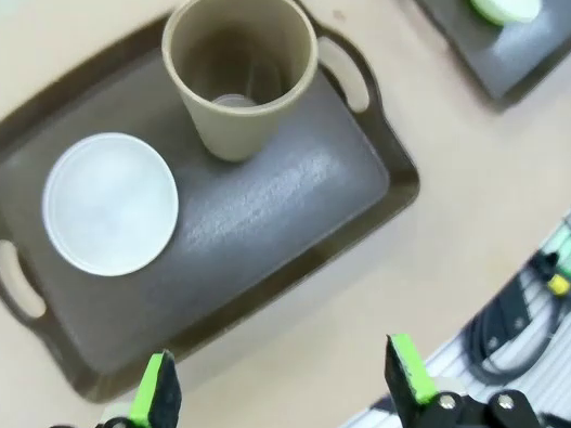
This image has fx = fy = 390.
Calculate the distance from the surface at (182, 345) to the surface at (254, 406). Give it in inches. about 3.9 inches
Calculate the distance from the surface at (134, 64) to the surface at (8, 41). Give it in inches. about 6.0 inches
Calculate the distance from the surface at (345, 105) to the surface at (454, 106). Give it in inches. about 6.1 inches
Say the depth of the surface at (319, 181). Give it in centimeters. about 38.1 centimeters
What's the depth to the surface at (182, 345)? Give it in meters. about 0.333 meters
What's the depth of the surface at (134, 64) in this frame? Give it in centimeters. about 34.3 centimeters
